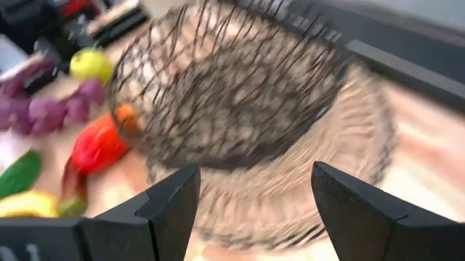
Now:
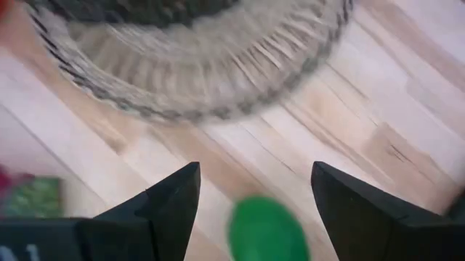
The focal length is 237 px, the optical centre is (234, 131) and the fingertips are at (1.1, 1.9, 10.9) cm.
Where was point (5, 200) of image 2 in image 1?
out of view
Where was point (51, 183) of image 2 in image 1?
out of view
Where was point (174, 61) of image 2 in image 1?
[234, 192]
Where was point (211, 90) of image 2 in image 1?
[263, 217]
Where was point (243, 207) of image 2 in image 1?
out of view
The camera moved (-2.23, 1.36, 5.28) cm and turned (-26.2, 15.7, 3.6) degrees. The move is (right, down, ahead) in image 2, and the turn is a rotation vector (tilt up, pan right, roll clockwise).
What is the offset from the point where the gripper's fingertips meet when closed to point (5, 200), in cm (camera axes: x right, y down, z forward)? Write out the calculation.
Match in image 1: out of view, so can't triangulate
Depth by eye ≈ 20.4 cm
Right of the camera ≈ -19.9 cm
Down from the camera ≈ 6.0 cm
From the fingertips = (right, down, depth) - fingertips = (-19.9, 6.0, 20.4) - (1.1, 1.9, 10.9) = (-21.0, 4.1, 9.5) cm
Between the fingers? no
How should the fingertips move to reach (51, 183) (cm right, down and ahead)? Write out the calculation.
Match in image 1: out of view, so can't triangulate
Depth by eye ≈ 22.7 cm
Right of the camera ≈ -17.7 cm
Down from the camera ≈ 5.1 cm
From the fingertips = (right, down, depth) - fingertips = (-17.7, 5.1, 22.7) - (1.1, 1.9, 10.9) = (-18.8, 3.2, 11.8) cm
Between the fingers? no
